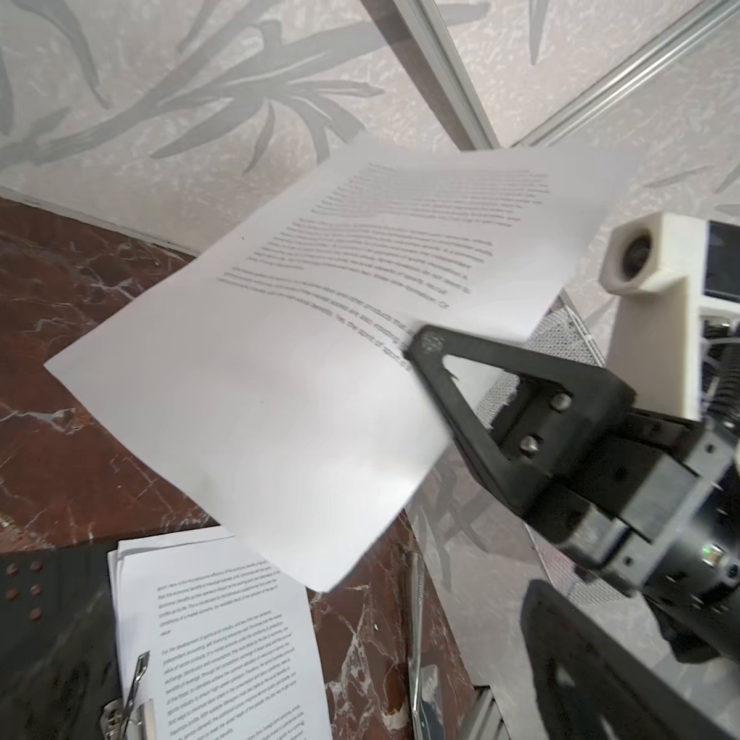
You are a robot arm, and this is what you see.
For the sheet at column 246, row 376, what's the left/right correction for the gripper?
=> About 32 millimeters to the left, I think.
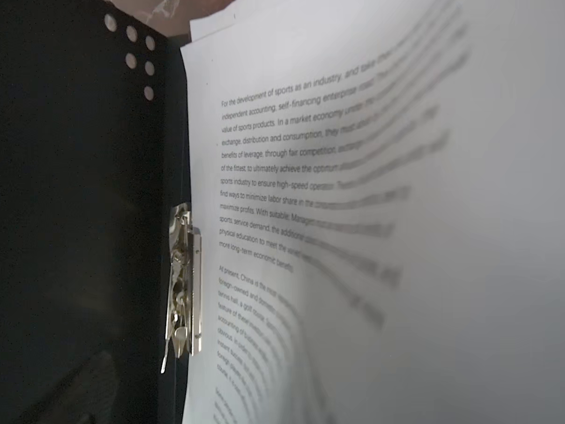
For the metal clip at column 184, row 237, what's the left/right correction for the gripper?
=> About 45 millimeters to the left, I think.
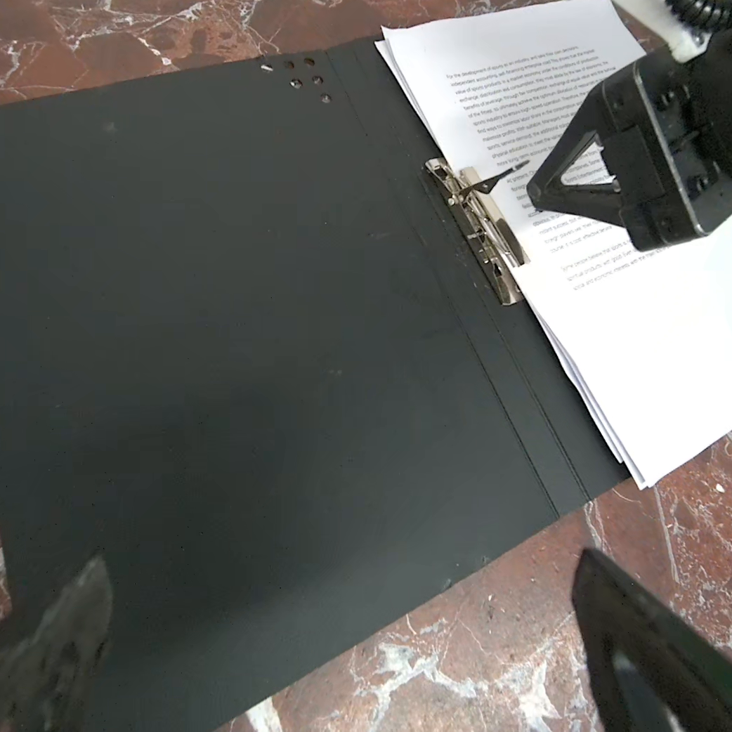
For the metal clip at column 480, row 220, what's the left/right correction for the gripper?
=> About 90 millimeters to the right, I think.
